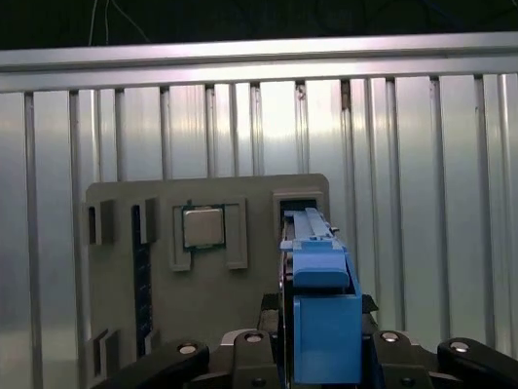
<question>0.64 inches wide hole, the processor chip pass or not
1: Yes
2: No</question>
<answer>2</answer>
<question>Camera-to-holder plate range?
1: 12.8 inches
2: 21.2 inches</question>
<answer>1</answer>
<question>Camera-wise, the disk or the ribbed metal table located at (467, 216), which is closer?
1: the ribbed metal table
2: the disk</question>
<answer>2</answer>
